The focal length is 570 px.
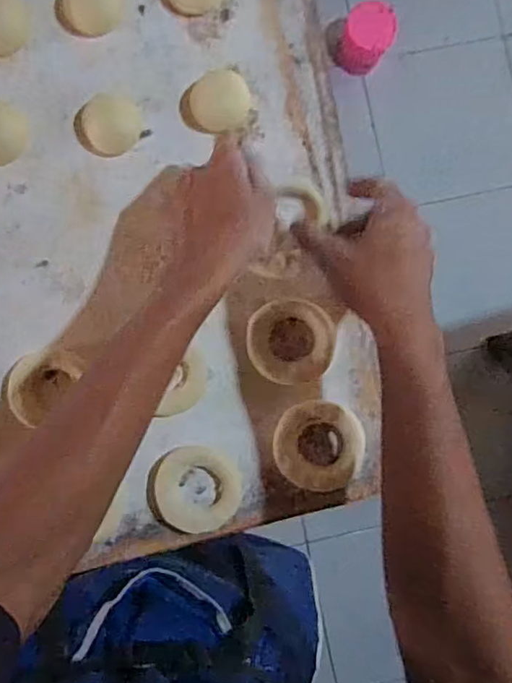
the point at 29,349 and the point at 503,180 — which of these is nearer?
the point at 29,349

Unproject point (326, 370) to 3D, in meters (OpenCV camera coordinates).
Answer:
(0.059, 0.027, 0.492)

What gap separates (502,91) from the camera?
1.710 metres

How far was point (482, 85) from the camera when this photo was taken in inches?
67.38

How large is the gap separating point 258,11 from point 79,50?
162 millimetres

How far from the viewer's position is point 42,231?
0.486m

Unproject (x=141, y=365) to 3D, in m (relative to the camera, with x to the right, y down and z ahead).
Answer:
(-0.074, 0.016, 0.354)

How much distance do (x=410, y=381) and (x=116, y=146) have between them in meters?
0.318

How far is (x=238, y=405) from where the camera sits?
48.5 cm

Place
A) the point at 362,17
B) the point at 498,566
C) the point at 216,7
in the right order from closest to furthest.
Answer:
the point at 498,566
the point at 216,7
the point at 362,17

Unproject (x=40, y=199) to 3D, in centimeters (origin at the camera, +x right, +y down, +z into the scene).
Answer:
(-18.8, -12.1, 49.0)

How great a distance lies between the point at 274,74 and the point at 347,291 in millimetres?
243

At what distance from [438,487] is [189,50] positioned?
1.386 feet

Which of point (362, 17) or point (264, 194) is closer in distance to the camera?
point (264, 194)

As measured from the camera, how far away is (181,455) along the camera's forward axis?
1.541ft

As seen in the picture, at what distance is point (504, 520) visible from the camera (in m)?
1.468

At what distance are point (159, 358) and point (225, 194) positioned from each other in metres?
0.131

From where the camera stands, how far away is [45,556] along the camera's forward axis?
0.311 meters

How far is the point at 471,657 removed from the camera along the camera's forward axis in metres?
0.339

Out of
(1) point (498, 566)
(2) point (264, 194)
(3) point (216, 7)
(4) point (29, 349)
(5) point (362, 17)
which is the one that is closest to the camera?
(1) point (498, 566)

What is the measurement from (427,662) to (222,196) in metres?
0.344

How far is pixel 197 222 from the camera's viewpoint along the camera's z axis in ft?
1.328

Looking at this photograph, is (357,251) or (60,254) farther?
(60,254)
